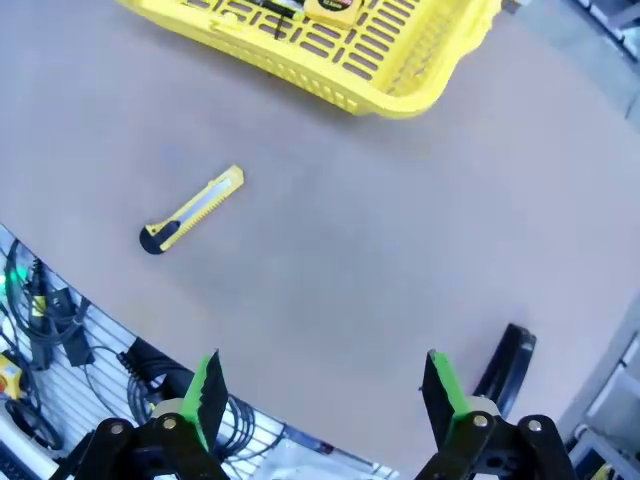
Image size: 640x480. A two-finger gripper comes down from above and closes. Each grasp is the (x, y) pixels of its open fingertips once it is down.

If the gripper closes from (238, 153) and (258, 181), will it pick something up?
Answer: No

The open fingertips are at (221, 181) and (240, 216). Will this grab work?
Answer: No

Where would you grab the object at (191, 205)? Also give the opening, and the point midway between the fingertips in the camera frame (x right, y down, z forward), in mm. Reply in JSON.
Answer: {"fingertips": [[182, 195], [203, 231]], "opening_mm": 47, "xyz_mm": [-142, -38, 386]}

